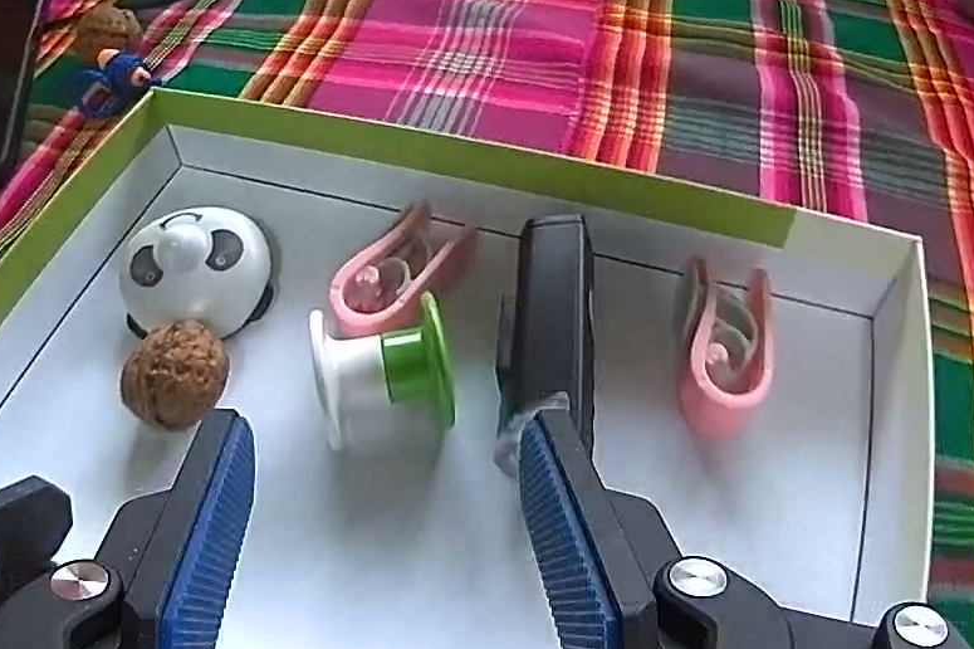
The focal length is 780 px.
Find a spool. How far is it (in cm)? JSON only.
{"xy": [386, 370], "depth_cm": 17.7}
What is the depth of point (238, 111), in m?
0.239
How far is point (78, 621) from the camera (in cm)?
7.0
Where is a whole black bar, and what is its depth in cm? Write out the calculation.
Location: (552, 326)
Opposite edges: (502, 333), (593, 333)
Apparent size = 593 - 502 = 91 px
Actual size ≈ 2.2 cm
Depth = focal length × actual size / apparent size = 780 × 2.2 / 91 = 18.9 cm
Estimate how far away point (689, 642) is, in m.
0.071
